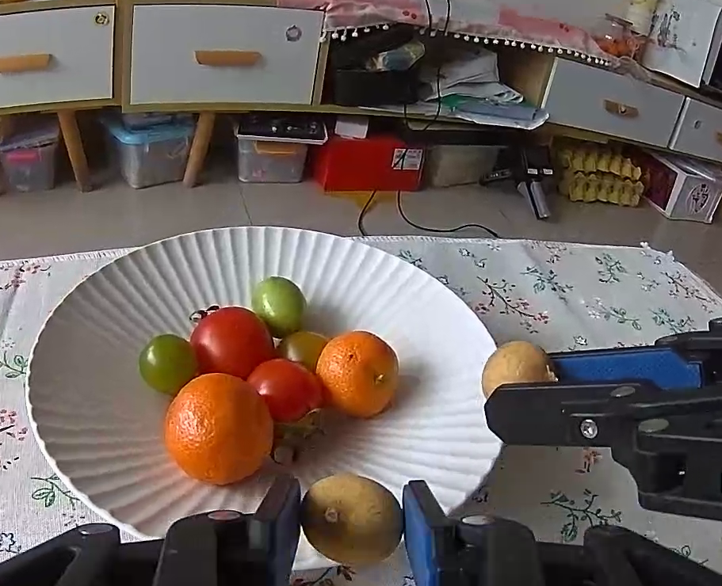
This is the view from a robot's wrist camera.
- pixel (x=400, y=55) → pixel (x=419, y=140) length (mm): 217
- camera-to-pixel (x=123, y=142) distance (mm): 1084
- camera proximity pixel (x=432, y=8) vs pixel (x=44, y=509): pixel (x=44, y=509)
- farther one between pixel (x=400, y=55) and pixel (x=550, y=177): pixel (x=550, y=177)
- depth of pixel (x=364, y=133) (mm): 1213
- pixel (x=419, y=140) depth value (mm): 1257
- point-to-point distance pixel (x=550, y=177)–pixel (x=432, y=8) (mm): 487
